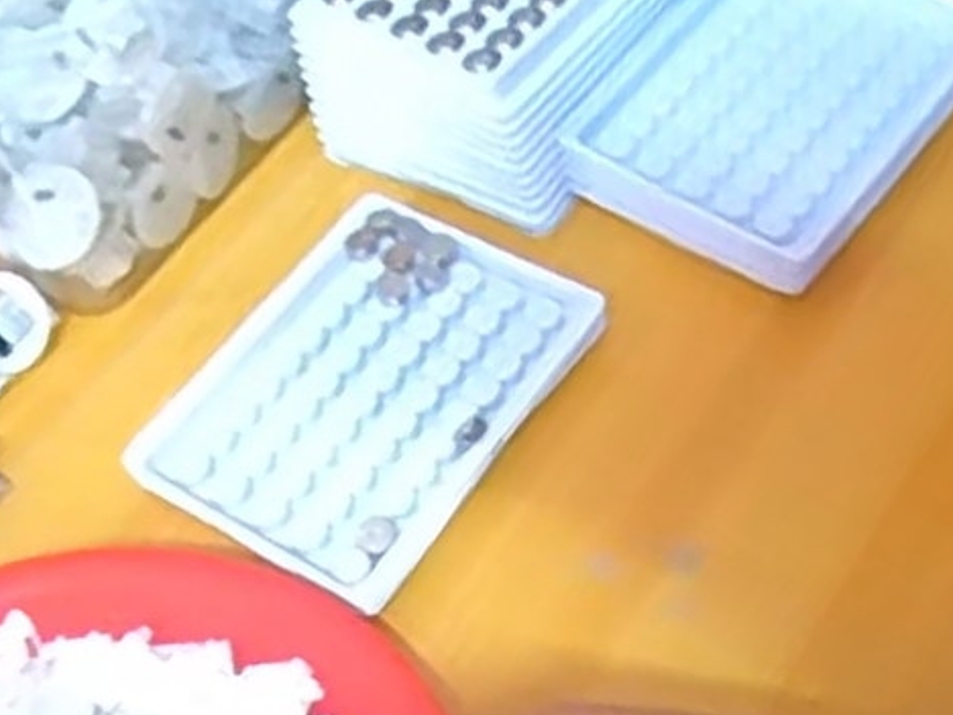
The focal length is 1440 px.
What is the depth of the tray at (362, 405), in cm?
45.3
